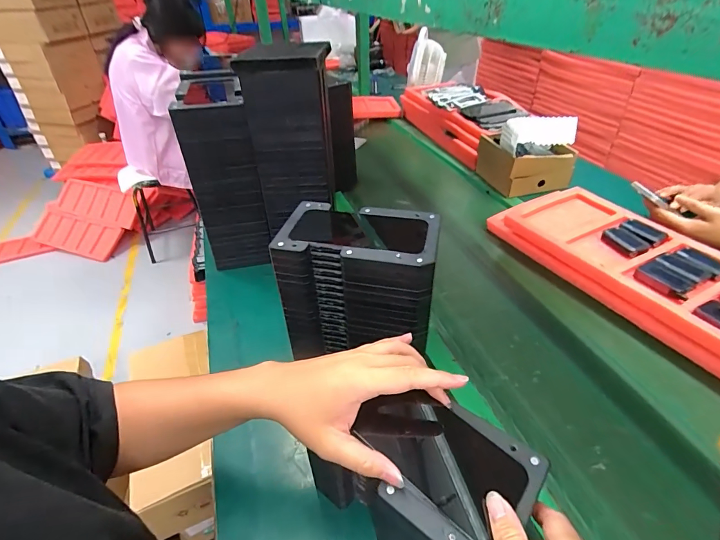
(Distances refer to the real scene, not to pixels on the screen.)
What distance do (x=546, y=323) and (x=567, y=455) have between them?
23.3 centimetres

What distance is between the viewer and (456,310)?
0.647m

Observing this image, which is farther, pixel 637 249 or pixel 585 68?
pixel 585 68

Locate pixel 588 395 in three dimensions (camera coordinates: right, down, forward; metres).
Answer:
(0.314, 0.173, 0.517)

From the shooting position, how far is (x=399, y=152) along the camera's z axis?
1.263 m

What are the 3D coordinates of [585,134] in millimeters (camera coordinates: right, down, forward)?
(1216, -732, 2033)

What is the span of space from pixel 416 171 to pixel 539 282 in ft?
1.860

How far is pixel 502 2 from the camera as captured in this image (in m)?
0.323

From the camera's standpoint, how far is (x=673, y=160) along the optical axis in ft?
6.004

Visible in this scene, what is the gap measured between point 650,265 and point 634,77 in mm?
1651

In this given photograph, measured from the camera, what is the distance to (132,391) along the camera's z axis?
378mm

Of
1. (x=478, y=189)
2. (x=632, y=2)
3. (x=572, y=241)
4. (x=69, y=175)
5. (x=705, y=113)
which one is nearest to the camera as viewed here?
(x=632, y=2)

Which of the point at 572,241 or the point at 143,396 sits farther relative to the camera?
the point at 572,241

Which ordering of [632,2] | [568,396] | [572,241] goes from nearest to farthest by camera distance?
[632,2] → [568,396] → [572,241]

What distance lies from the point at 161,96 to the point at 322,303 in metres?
1.466

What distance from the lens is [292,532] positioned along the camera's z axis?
1.266 feet

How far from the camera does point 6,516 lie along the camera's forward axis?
0.206 metres

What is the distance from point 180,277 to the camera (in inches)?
82.76

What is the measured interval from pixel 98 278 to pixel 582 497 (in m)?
2.382

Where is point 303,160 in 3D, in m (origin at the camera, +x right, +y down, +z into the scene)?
(-0.091, -0.173, 0.598)

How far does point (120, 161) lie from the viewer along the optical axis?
2196 mm

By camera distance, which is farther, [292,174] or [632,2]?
[292,174]

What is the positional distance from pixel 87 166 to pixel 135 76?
1.075 metres
